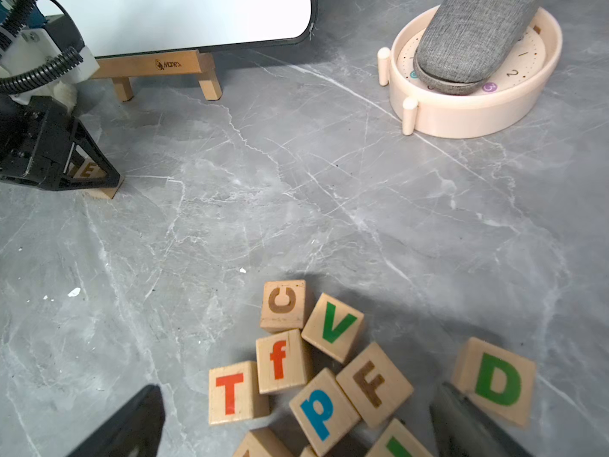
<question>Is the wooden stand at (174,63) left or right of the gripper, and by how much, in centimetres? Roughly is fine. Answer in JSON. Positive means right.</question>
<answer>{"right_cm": -13}</answer>
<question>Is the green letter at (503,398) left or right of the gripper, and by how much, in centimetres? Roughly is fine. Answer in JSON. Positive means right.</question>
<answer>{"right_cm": 10}</answer>
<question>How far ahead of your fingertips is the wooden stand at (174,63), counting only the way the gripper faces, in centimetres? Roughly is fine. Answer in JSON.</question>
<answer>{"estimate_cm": 31}</answer>
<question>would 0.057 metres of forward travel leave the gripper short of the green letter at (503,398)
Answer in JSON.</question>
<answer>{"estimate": false}</answer>
